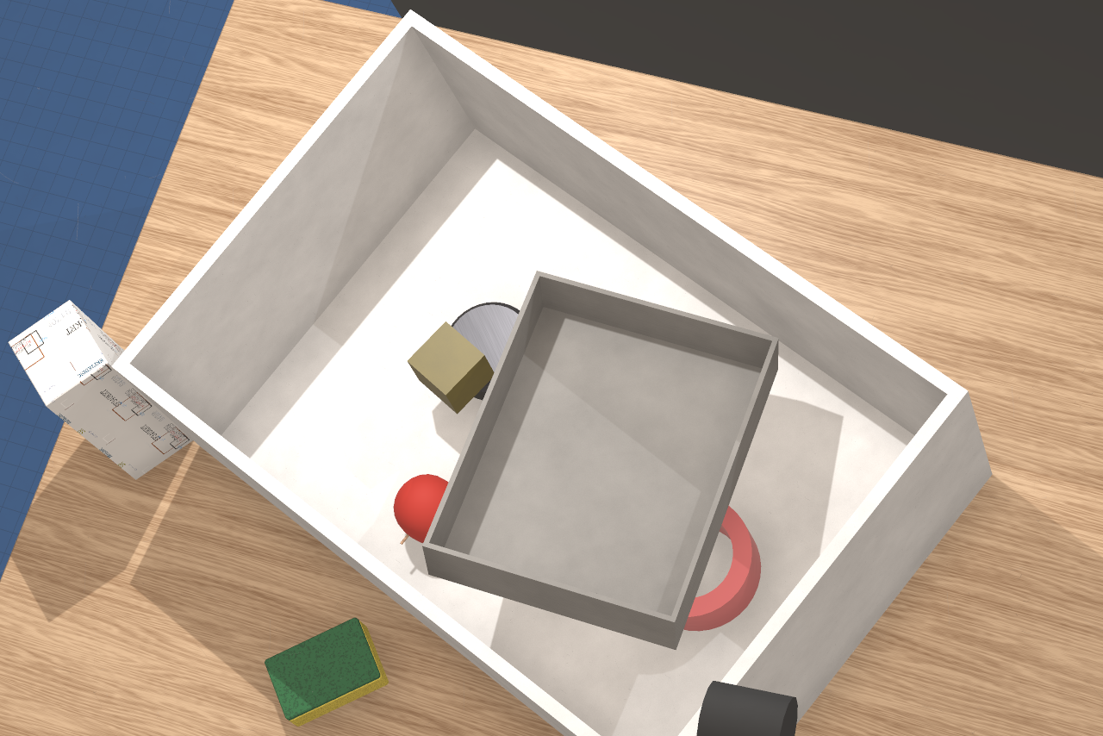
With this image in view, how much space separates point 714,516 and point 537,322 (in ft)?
0.874

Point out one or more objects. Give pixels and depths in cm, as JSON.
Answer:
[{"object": "box", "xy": [95, 390], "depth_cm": 245.5}, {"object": "bin", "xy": [603, 458], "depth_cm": 243.8}]

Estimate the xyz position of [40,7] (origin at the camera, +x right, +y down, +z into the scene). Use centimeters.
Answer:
(-67.4, -47.6, 378.3)

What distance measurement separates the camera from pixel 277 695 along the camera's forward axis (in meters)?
2.490

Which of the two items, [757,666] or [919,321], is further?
[919,321]

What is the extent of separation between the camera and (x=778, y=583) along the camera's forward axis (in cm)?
245.0

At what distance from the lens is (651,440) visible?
2.444 m

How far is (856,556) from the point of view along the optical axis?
2.262m

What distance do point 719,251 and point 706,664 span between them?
14.01 inches

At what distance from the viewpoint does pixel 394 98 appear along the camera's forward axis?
2512mm

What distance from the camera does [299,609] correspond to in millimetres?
2546

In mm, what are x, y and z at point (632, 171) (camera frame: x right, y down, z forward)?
(67, -162, 2370)

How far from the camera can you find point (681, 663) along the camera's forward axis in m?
2.446

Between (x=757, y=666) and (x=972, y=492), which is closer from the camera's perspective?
(x=757, y=666)

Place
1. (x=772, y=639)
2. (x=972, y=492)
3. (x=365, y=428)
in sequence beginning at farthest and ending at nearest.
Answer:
(x=365, y=428) > (x=972, y=492) > (x=772, y=639)

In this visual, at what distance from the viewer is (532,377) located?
2480mm

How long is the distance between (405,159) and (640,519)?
420 mm

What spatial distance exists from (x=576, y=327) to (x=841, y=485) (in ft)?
0.882
